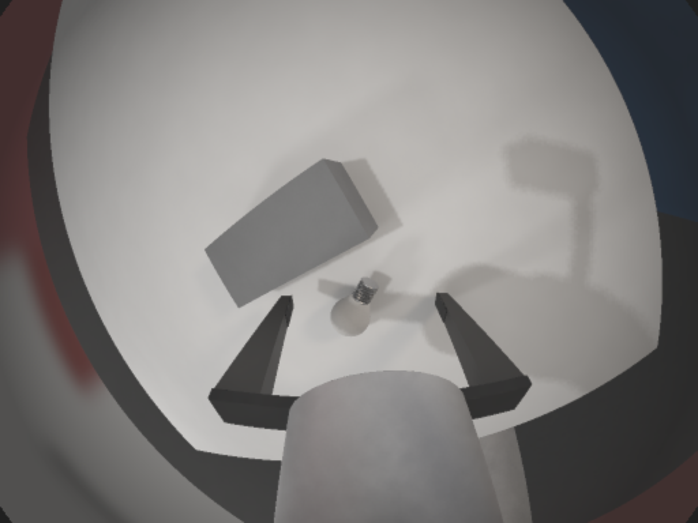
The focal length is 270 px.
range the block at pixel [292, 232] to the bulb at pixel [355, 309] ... 56 millimeters
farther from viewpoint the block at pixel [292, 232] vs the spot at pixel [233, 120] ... The spot at pixel [233, 120]
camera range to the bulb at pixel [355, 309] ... 149 millimeters
